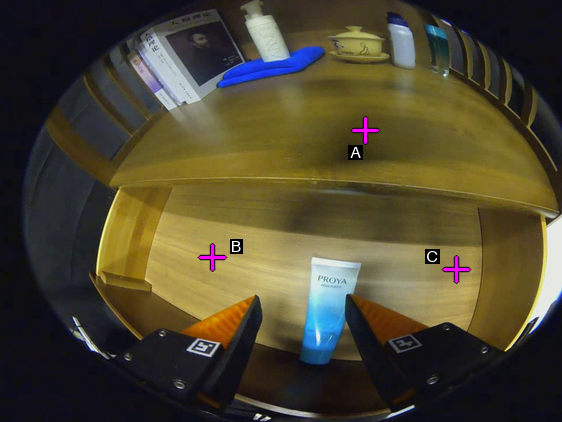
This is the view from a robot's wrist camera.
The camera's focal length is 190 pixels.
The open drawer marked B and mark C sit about 29.5 centimeters from each other.
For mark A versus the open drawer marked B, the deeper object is the open drawer marked B.
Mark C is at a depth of 13.4 centimeters.
